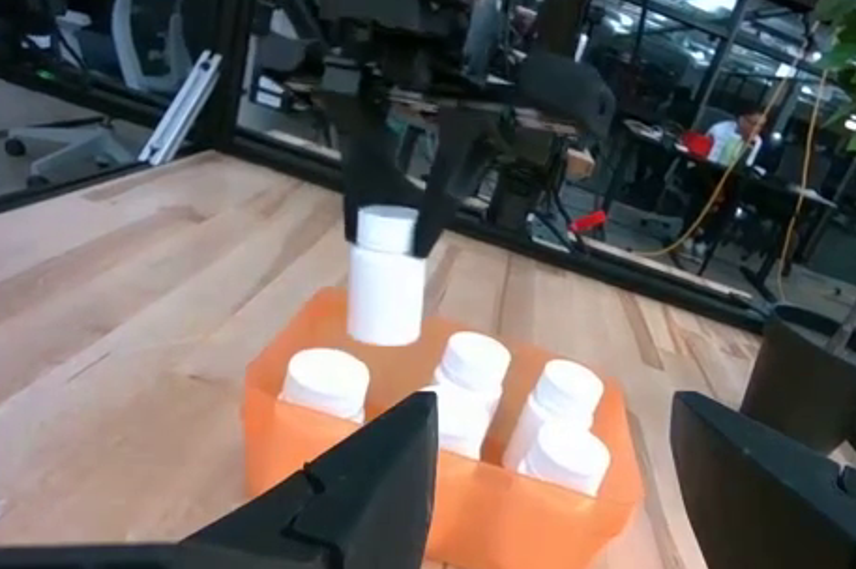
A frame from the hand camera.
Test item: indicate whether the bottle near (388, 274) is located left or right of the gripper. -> Left
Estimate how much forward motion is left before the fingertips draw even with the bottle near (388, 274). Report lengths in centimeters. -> ~20.0 cm
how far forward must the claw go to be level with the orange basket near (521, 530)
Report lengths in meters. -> ~0.130 m
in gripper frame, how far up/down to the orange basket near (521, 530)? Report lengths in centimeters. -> 13.0 cm down
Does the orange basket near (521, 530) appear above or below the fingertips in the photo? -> Below
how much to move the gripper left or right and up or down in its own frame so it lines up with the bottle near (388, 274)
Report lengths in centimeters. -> 7.3 cm left / 2.9 cm down
